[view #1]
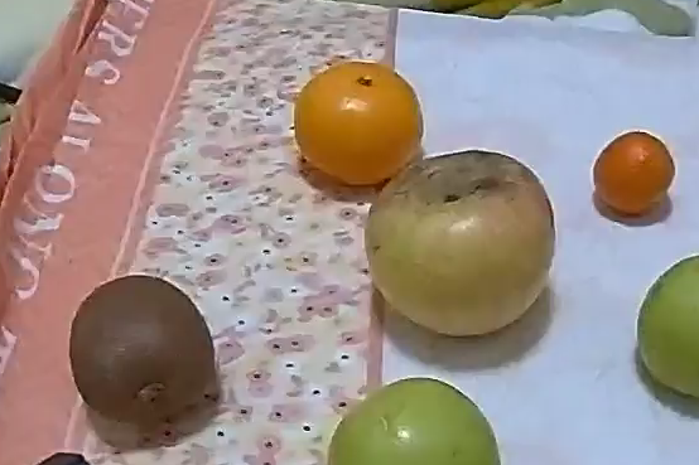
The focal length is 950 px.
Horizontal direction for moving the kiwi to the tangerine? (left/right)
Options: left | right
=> right
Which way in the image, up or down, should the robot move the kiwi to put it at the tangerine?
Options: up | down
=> up
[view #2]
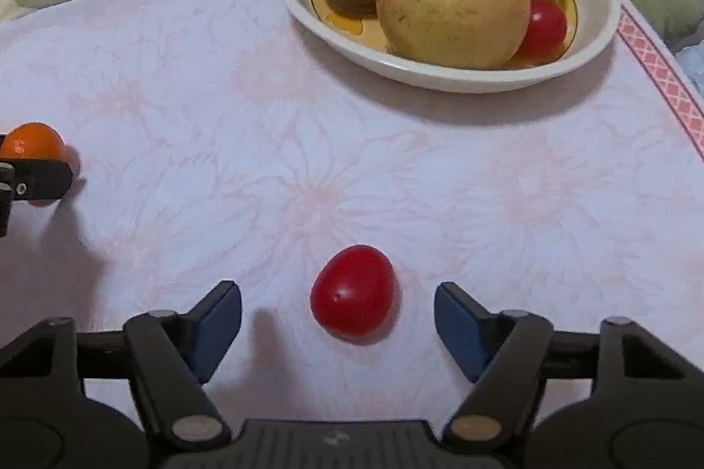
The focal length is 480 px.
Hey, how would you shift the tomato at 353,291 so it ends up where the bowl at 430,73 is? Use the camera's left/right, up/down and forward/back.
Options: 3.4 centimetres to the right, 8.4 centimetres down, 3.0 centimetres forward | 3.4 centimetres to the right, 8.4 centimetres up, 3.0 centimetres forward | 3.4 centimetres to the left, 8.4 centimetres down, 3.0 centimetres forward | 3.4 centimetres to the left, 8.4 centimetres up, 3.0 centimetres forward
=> 3.4 centimetres to the right, 8.4 centimetres up, 3.0 centimetres forward
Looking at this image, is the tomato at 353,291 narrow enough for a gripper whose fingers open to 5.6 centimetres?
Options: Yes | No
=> Yes
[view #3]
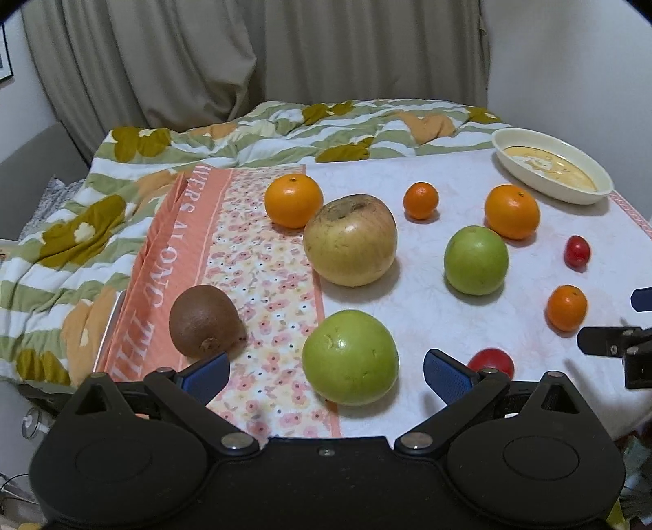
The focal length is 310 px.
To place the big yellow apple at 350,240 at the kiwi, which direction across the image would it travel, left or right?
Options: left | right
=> left
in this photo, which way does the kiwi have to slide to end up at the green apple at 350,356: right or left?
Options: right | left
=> right
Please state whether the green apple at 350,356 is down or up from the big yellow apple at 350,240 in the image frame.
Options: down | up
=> down
